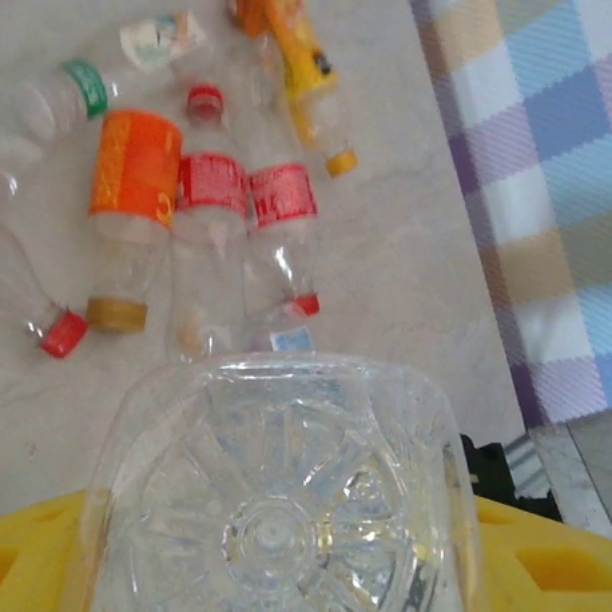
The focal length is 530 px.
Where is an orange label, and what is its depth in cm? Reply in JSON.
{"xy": [135, 179], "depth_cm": 35.1}
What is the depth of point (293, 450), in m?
0.078
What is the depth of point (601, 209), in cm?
64.4
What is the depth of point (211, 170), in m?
0.394
